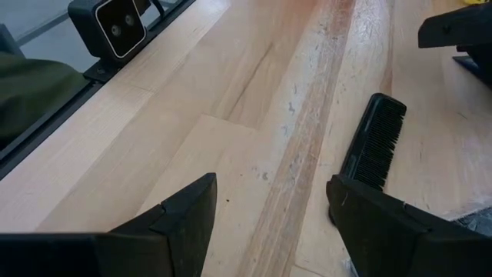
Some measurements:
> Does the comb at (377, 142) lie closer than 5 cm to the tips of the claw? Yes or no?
no
